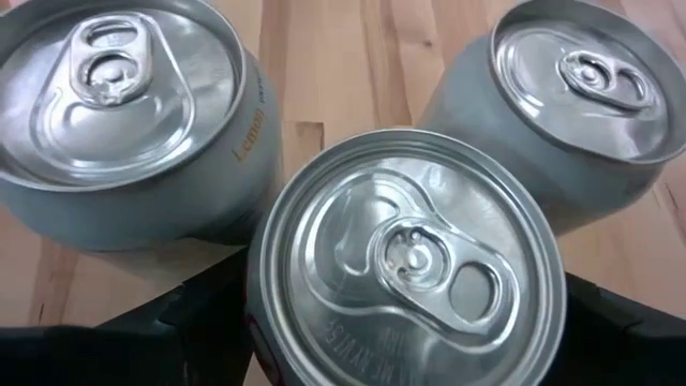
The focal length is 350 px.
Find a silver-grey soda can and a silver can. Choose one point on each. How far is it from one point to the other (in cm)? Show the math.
Silver-grey soda can: pixel (405, 291), depth: about 6.8 cm
Silver can: pixel (561, 91), depth: about 8.5 cm
Gap in the image plane: about 6.1 cm
Depth gap = 8.5 - 6.8 = 1.7 cm
Total distance = sqrt(gap in the image plane^2 + depth gap^2) = sqrt(6.1^2 + 1.7^2) = 6.3 cm
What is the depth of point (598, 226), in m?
0.211
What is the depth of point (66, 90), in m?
0.067
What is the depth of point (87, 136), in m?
0.063
